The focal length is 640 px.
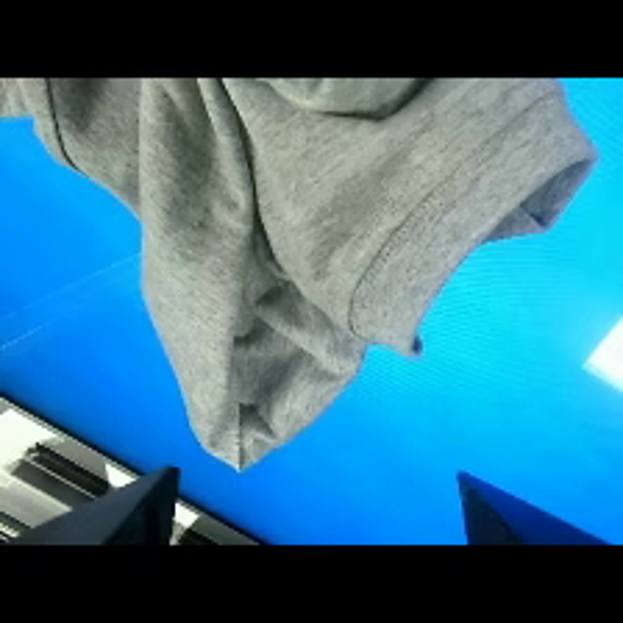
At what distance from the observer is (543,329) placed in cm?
30.0

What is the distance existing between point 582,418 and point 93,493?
29.4 centimetres

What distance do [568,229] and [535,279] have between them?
1.02 inches

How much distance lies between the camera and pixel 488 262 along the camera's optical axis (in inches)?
11.53

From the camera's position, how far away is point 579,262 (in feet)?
0.929

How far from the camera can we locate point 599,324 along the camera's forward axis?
29.5cm

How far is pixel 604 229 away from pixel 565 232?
0.051 feet

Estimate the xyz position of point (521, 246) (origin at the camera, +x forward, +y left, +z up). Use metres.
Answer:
(0.286, -0.112, 0.045)

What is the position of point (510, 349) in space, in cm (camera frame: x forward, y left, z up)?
(30.5, -11.5, -0.1)

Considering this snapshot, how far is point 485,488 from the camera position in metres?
0.148

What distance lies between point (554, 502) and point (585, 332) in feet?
0.324

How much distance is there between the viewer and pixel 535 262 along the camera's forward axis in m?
0.288

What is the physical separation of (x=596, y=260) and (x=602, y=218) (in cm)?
1.9

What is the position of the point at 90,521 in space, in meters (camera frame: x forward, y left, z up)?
(0.124, 0.035, -0.034)

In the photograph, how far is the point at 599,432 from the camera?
314 millimetres

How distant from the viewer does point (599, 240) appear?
0.277 m

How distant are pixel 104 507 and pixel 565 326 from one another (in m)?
0.242

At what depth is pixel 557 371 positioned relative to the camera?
307 mm
